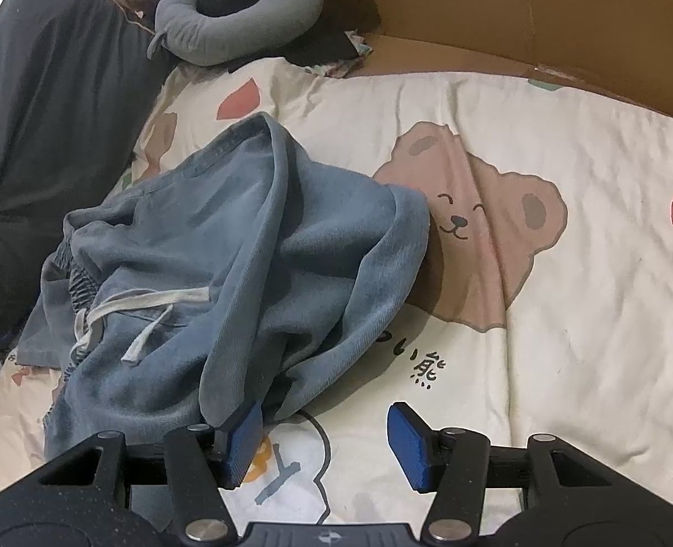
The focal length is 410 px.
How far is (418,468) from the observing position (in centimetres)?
8.3

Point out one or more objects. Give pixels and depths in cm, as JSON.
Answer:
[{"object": "bedsheet", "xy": [586, 296], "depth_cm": 24.4}, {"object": "cardboard box", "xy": [558, 3], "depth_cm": 32.0}]

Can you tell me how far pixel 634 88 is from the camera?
1.036ft

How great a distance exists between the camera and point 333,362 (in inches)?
10.59

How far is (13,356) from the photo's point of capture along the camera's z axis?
53.2cm

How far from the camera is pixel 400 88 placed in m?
0.453

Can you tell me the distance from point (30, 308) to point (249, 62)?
1.895ft

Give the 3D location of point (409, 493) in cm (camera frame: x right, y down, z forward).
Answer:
(4.6, 13.5, 22.2)

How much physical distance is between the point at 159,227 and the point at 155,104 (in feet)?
1.018

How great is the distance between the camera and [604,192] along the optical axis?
0.908 ft

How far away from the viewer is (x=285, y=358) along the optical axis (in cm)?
28.4

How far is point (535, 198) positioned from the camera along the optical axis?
0.303 meters

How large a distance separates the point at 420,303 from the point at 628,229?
178 mm

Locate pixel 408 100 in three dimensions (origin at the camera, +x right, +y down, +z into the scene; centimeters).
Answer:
(8.2, -20.0, 43.4)

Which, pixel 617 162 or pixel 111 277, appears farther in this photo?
pixel 111 277

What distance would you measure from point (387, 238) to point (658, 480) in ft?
0.777

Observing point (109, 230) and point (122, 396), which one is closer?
point (122, 396)

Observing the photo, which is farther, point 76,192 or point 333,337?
point 76,192
